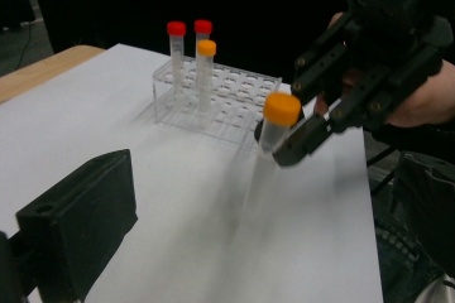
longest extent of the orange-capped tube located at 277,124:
3.9 centimeters
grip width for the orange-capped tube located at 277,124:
1.8 centimeters
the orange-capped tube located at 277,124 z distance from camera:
16.3 centimeters
